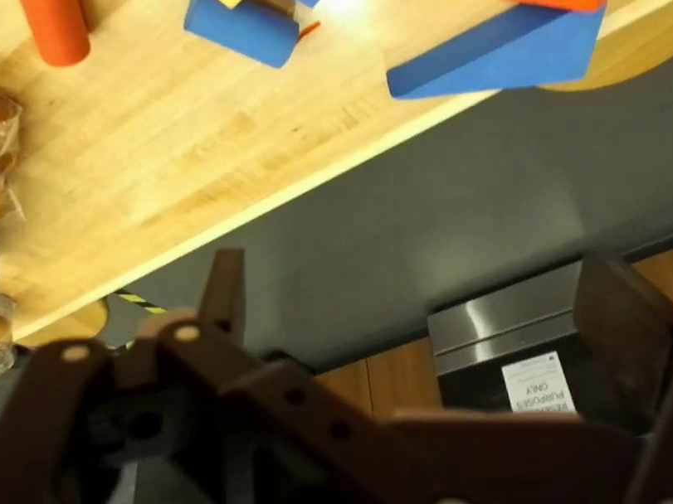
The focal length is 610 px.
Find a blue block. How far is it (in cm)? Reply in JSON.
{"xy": [527, 49], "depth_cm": 44.6}
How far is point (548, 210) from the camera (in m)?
2.189
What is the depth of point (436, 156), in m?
1.960
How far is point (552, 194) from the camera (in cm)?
212.5
